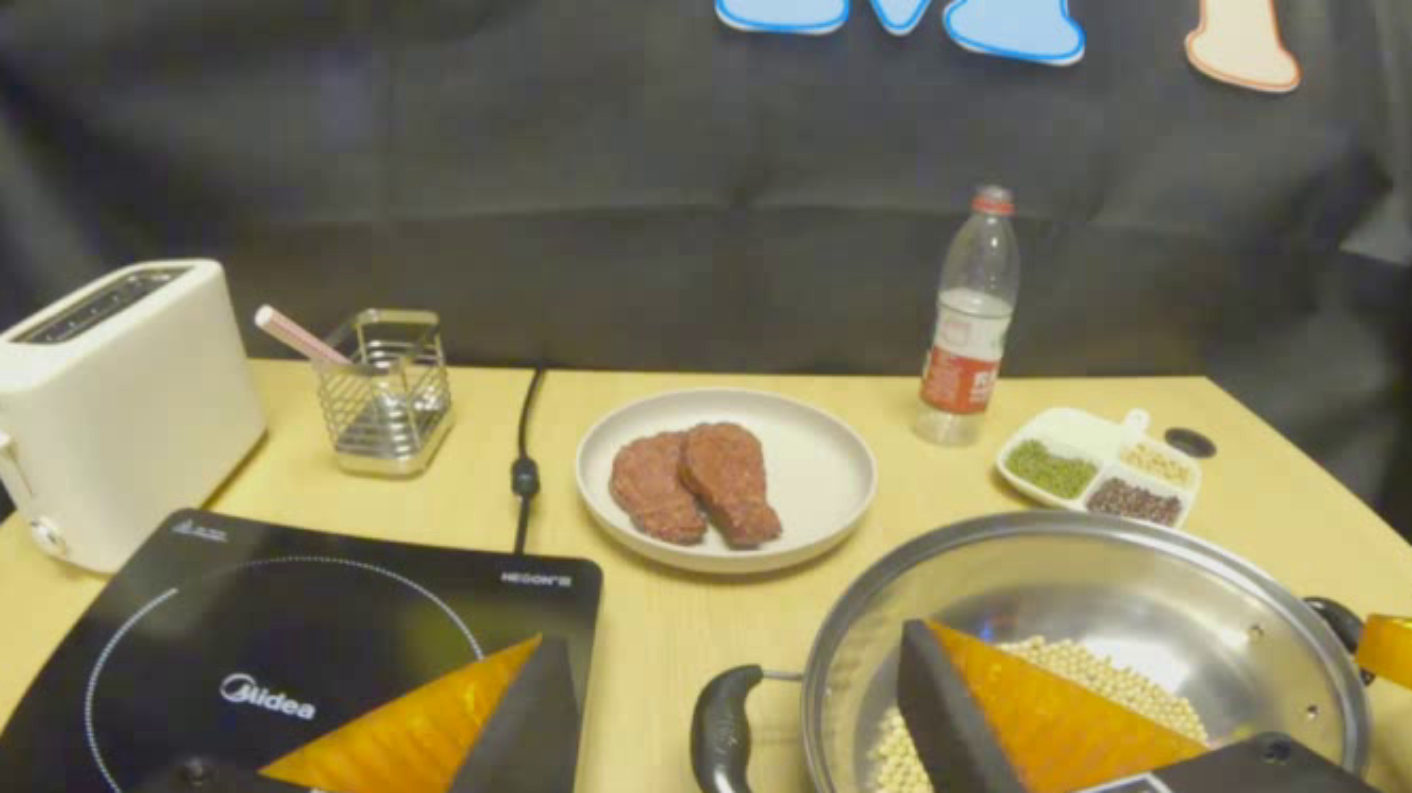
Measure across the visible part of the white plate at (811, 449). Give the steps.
True size ≈ 22.1 cm
Edge pixels: (579, 480), (875, 480)
Size in the image = 875 - 579 = 296 px
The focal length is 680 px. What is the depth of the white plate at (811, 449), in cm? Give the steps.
Distance = focal length * true size / size in the image = 680 * 22.1 / 296 = 50.8 cm
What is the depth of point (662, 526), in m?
0.43
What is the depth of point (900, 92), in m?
0.59
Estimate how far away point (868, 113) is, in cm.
59.7
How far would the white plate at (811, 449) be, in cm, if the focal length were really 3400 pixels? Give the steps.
Distance = focal length * true size / size in the image = 3400 * 22.1 / 296 = 253.9 cm
